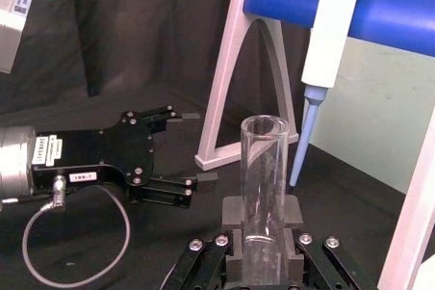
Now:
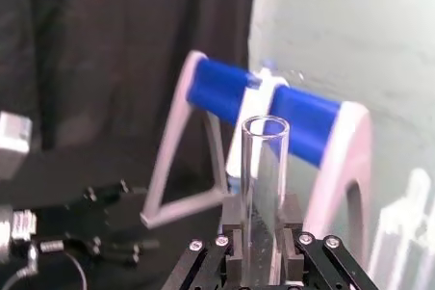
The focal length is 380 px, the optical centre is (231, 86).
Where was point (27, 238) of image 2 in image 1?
[50, 165]
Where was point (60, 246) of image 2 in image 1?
[93, 177]
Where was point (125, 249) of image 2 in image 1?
[175, 182]
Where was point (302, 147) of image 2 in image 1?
[414, 36]
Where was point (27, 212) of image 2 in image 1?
[53, 137]
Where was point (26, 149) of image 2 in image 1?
[23, 28]
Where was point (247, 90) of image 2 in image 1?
out of view
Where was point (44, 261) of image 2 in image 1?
[84, 202]
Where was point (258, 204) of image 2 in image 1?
moved
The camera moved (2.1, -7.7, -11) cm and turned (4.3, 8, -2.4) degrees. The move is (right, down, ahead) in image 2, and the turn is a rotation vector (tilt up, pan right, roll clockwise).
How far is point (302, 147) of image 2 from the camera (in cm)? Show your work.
Match in image 1: (414, 36)
Lens distortion: small
With the camera's turn undone = (414, 36) rotated by (-4.3, -8, 2.4) degrees = (353, 73)
Disparity in y = 73 - 147 = -74 px
Pixels from centre = 73 - 86 = -13 px
Depth = (focal length * move down - pixels from centre * move ahead) / disparity = (380 * (-7.7) - (-13) * (-11)) / (-74) = (-2926 - 143) / (-74) = -3069 / (-74) = 41.5 cm
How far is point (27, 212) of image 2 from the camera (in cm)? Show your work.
Match in image 1: (53, 137)
Lens distortion: small
With the camera's turn undone = (53, 137) rotated by (-4.3, -8, 2.4) degrees = (-23, 162)
Disparity in x = -23 - 27 = -50 px
Pixels from centre = -23 - 231 = -254 px
Depth = (focal length * move right - pixels from centre * move ahead) / disparity = (380 * 2.1 - (-254) * (-11)) / (-50) = (798 - 2794) / (-50) = -1996 / (-50) = 39.9 cm
